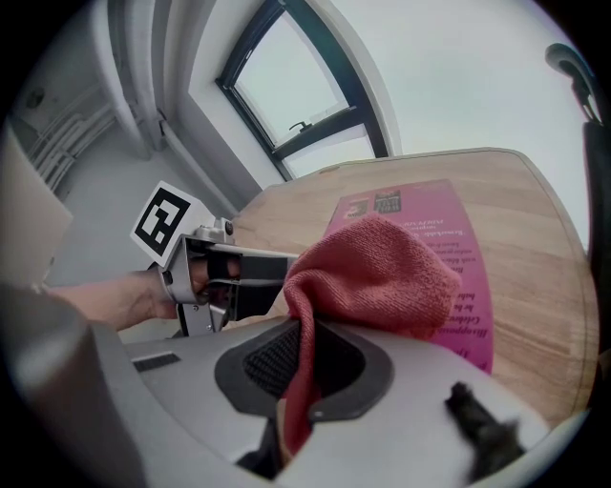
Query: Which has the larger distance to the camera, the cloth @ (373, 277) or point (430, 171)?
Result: Point (430, 171)
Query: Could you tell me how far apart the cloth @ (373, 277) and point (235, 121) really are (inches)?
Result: 58.2 in
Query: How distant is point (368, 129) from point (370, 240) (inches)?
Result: 32.2 in
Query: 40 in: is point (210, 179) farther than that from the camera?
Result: Yes
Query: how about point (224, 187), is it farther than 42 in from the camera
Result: Yes
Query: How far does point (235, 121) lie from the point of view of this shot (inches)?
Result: 35.9 in
